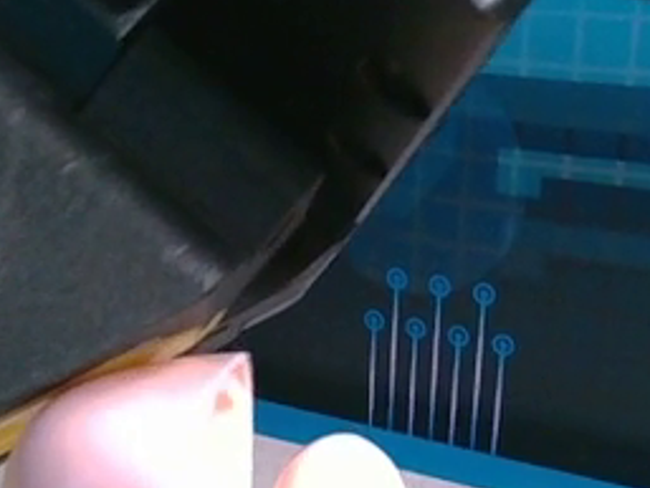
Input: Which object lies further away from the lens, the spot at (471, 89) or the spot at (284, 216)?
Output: the spot at (471, 89)
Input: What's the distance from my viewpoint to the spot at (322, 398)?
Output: around 856 millimetres
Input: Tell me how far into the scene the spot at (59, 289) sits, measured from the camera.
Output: around 74 millimetres
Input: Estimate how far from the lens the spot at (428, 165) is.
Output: around 754 millimetres
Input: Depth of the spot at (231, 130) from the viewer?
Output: around 84 millimetres
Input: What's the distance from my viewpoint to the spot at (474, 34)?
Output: around 65 millimetres
